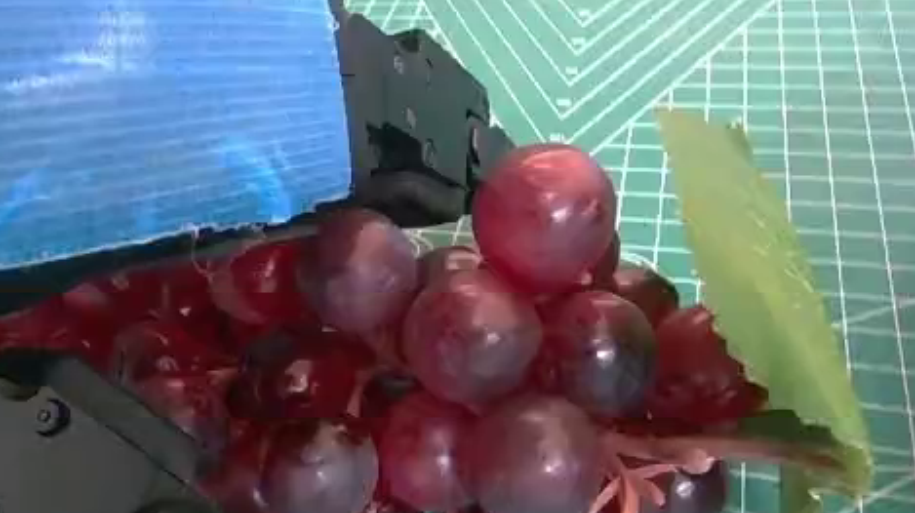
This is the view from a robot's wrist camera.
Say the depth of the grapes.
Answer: 10.4 cm.
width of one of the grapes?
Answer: 1.9 cm.
